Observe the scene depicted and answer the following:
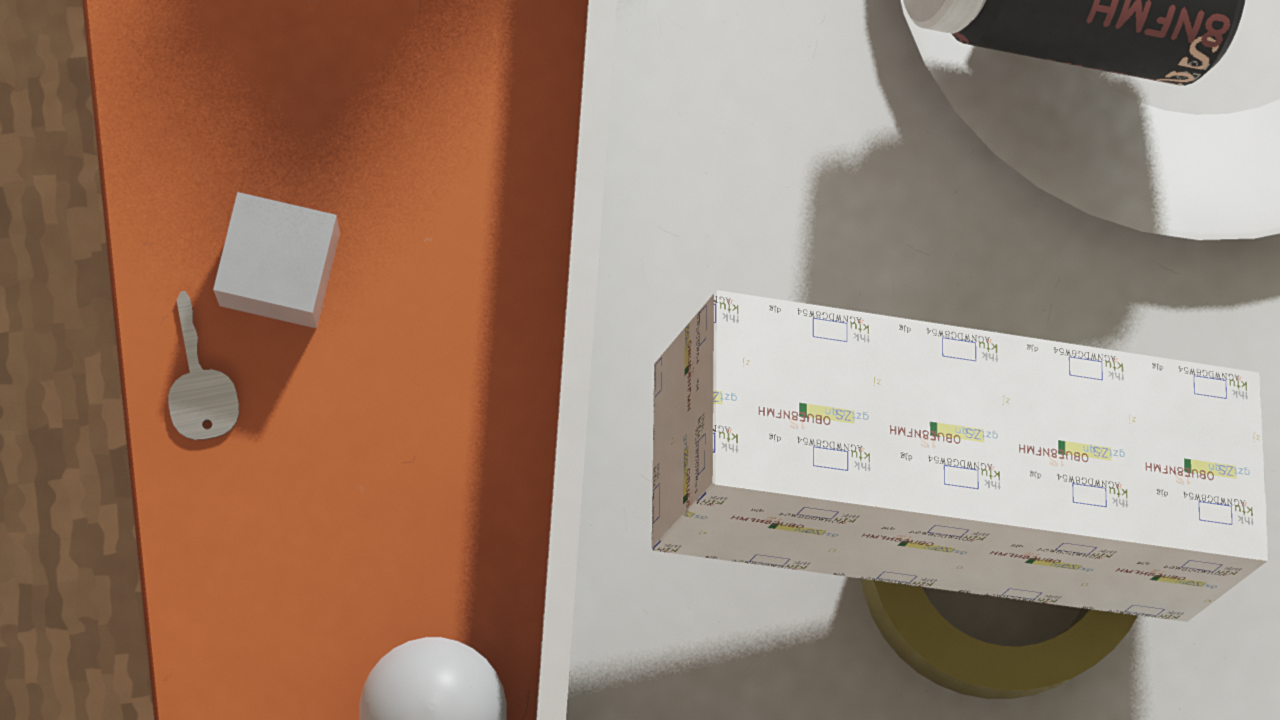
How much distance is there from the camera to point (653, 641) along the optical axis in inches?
66.87

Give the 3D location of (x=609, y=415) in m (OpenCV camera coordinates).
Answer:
(-0.012, 0.022, 1.711)

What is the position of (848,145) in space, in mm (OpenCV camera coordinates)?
(83, -86, 1731)

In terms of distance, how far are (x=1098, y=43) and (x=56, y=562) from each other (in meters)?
0.875

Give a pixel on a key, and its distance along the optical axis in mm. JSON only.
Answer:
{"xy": [200, 390], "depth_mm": 1707}

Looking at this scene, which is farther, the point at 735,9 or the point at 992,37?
the point at 735,9

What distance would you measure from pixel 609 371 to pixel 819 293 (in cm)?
8.9

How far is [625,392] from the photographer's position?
171.3 cm

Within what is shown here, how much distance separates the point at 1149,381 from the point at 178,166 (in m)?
0.400

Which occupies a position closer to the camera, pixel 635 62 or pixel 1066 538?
pixel 1066 538

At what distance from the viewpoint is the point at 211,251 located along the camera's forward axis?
171.9cm

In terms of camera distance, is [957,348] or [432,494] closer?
[957,348]

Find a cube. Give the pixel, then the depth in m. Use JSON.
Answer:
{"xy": [277, 260], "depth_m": 1.679}

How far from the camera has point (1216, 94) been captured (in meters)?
1.735

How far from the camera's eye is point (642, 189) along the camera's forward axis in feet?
5.660

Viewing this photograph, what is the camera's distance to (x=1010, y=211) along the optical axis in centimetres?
172.9

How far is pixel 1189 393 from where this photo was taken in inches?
63.19

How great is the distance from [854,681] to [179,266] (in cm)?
31.3

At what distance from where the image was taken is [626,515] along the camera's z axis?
67.15 inches
